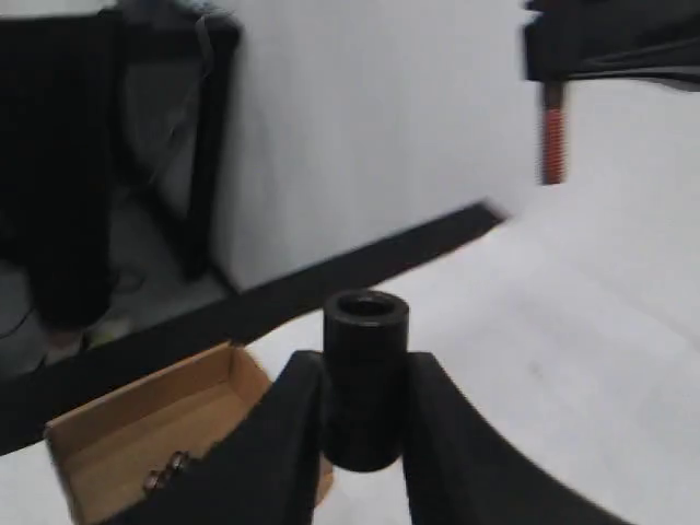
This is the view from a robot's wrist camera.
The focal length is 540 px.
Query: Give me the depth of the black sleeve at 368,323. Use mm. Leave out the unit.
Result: 101
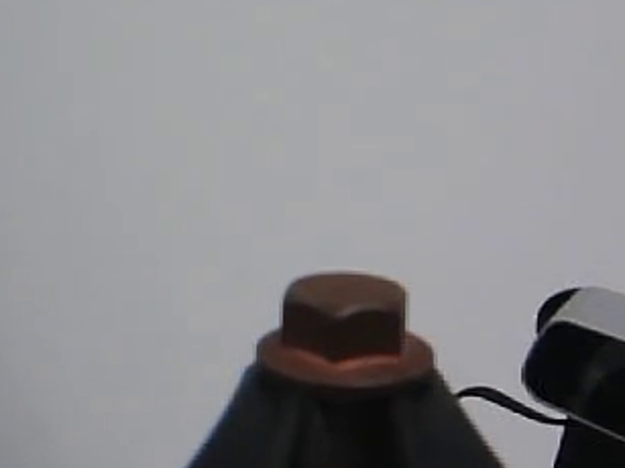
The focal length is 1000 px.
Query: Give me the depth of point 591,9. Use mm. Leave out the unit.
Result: 609
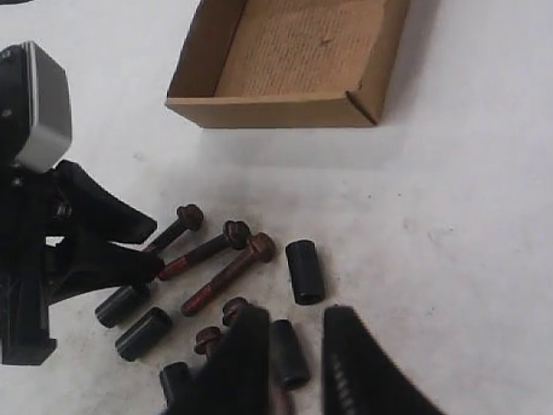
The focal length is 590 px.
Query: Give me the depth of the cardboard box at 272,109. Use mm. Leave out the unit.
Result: 379
